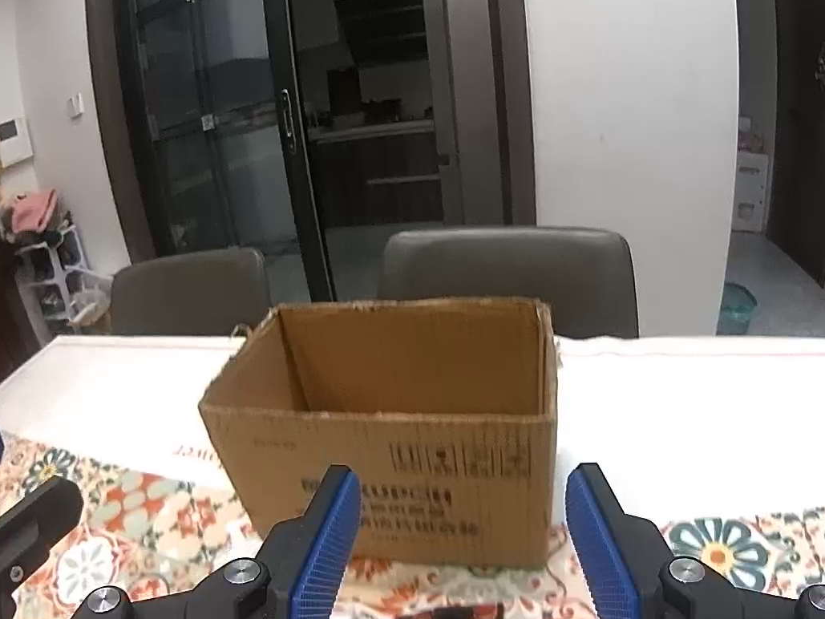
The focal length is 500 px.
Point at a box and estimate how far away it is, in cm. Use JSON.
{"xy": [434, 399], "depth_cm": 43.4}
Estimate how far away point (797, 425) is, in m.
0.43
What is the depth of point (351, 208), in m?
3.40
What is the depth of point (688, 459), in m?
0.41
